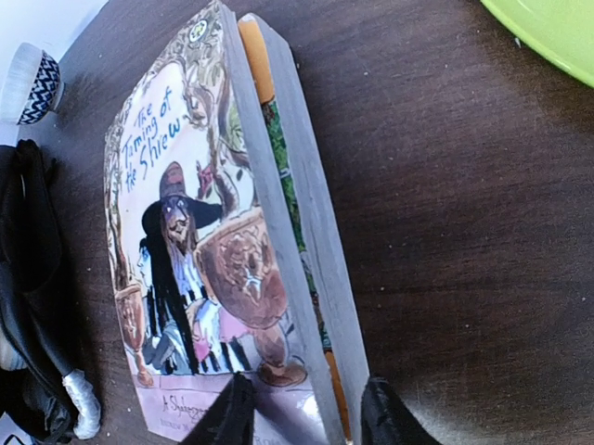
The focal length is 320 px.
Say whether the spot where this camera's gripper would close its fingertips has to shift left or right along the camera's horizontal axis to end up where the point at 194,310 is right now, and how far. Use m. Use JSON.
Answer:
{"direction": "left", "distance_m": 0.042}

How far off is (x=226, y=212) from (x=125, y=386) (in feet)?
0.64

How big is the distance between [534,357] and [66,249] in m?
0.38

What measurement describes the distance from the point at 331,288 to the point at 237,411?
0.05m

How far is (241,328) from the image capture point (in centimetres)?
9.7

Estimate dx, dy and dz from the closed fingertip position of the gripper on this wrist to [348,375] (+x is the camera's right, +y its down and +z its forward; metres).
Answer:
(0.014, -0.002, 0.007)

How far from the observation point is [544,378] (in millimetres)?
83

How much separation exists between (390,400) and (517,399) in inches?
2.53

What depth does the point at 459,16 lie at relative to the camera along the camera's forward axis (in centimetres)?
11.0

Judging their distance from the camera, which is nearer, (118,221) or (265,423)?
(265,423)

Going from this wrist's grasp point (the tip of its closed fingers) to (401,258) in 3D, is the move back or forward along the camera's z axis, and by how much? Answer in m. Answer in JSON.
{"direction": "forward", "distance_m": 0.024}

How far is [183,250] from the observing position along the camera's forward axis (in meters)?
0.12

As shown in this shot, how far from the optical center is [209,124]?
0.361ft

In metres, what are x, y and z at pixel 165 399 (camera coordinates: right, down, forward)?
(-0.067, 0.087, 0.127)

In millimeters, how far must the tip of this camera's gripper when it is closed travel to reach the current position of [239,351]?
25

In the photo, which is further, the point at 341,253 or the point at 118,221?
the point at 118,221

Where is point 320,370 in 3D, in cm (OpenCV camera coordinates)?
(0.6, 4.6, 8.9)

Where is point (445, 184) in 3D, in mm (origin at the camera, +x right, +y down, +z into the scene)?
(54, -14, 111)

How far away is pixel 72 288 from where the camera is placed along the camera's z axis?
0.821 ft

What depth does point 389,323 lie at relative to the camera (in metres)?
0.12

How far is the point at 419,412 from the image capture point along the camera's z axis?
104 millimetres

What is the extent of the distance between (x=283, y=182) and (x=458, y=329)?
8.4 centimetres

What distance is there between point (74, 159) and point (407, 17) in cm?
33.4

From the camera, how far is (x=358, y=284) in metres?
0.12
